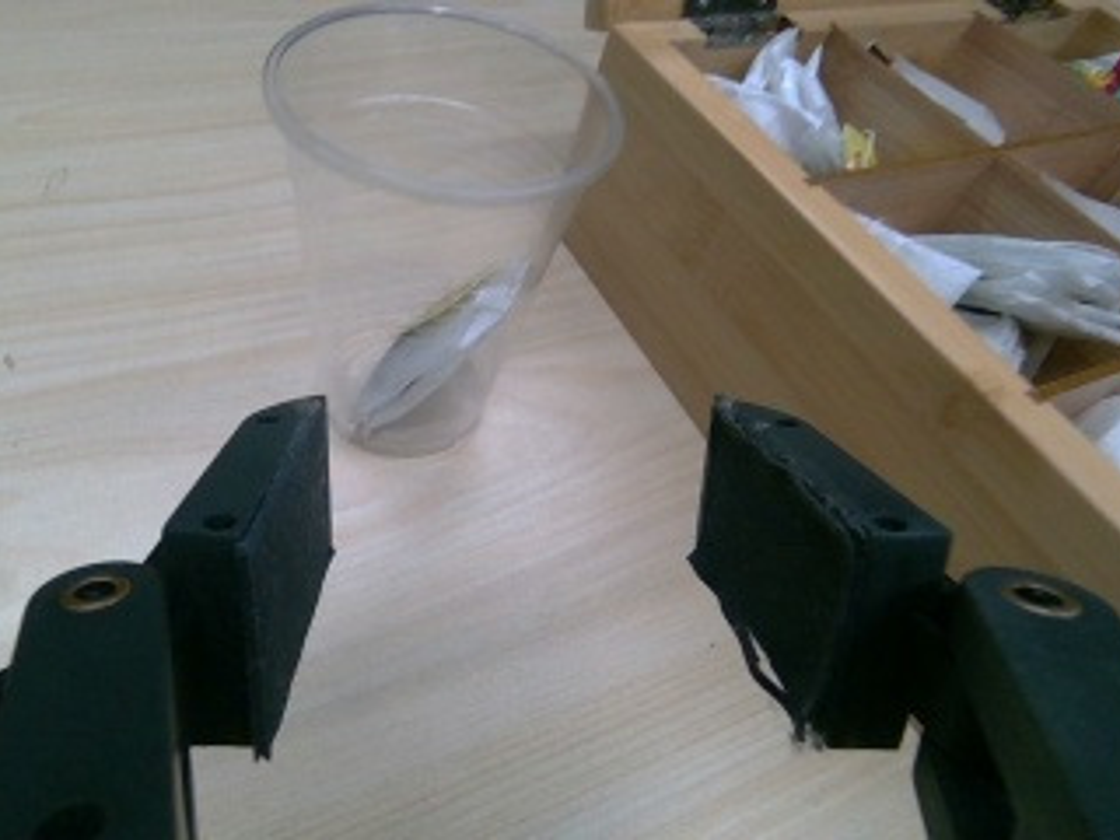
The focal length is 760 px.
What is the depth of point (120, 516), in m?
0.188
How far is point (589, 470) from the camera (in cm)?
21.6
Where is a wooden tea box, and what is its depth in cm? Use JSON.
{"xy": [778, 313], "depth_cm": 19.1}
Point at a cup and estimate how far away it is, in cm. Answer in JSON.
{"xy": [453, 127], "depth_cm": 18.7}
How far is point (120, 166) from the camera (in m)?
0.269
